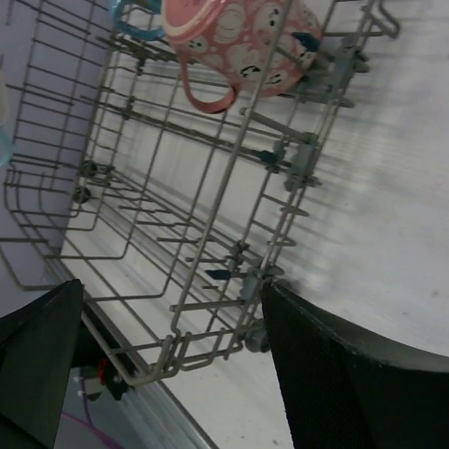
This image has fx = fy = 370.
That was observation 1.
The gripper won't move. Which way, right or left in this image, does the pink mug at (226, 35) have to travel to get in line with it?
left
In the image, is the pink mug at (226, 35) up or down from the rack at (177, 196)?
up
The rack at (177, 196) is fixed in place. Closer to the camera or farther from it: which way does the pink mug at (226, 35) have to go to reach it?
farther
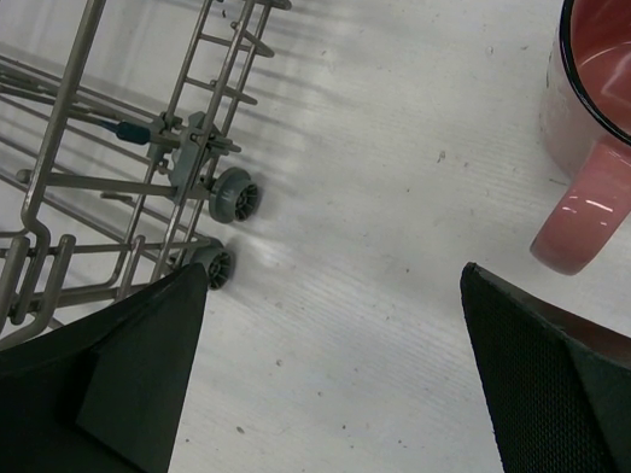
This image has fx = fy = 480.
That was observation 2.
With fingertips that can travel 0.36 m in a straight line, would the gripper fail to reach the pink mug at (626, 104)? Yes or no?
no
